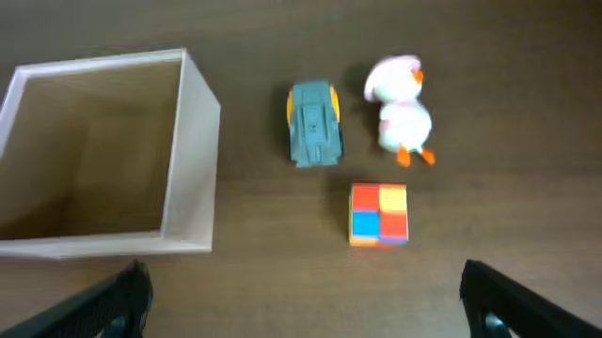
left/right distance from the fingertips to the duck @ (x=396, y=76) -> Right 10.3 centimeters.
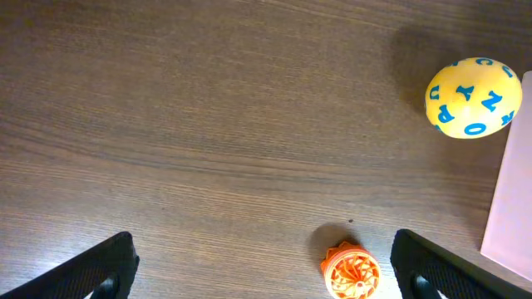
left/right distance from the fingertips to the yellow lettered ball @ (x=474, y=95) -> Right 15.6 centimeters.
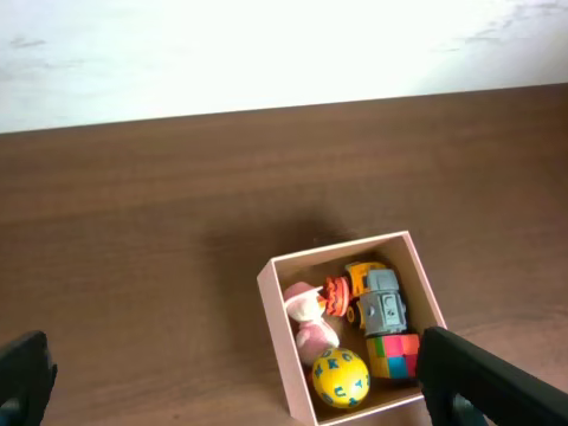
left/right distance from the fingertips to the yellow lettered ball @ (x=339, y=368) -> Right 11.2 centimeters.
